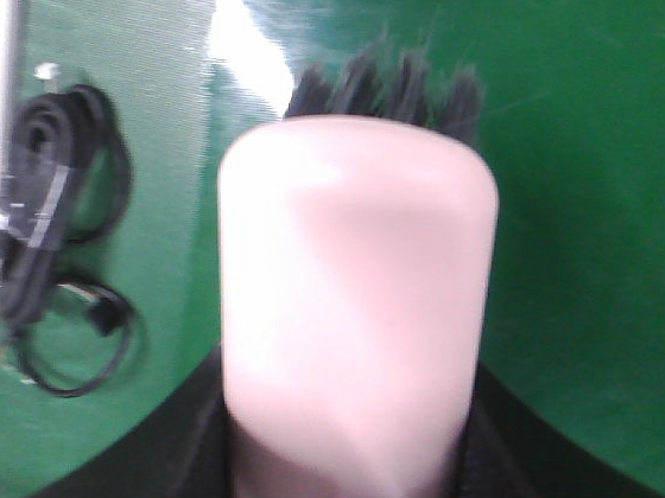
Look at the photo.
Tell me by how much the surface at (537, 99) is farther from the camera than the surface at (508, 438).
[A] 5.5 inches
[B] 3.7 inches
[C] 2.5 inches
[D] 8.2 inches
A
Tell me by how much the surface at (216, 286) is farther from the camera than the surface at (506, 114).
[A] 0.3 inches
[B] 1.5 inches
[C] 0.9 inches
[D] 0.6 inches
B
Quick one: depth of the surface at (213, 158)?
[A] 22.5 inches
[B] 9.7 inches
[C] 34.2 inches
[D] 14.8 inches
B
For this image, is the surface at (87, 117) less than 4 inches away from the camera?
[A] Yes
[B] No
B
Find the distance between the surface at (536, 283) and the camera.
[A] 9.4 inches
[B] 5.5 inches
A
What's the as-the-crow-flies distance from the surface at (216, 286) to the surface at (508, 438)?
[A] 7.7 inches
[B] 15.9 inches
A
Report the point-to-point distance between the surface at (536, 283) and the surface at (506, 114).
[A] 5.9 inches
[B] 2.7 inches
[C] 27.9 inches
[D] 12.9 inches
B
